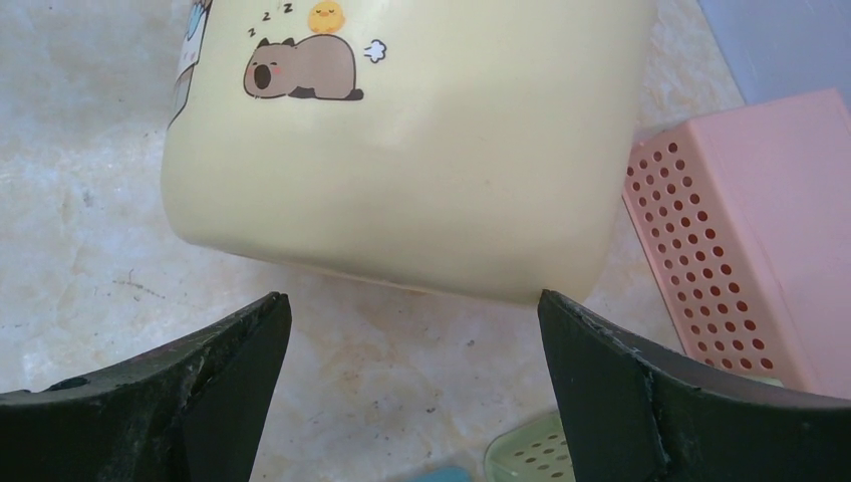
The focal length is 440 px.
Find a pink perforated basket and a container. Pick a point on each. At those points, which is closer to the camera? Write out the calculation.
Pink perforated basket: pixel (737, 191), depth ≈ 32.7 cm
Container: pixel (399, 140), depth ≈ 12.3 cm
Compare the depths: 12.3 < 32.7
Closer to the camera: container
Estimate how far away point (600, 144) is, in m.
0.142
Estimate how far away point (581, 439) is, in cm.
11.3
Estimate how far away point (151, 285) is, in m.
0.280
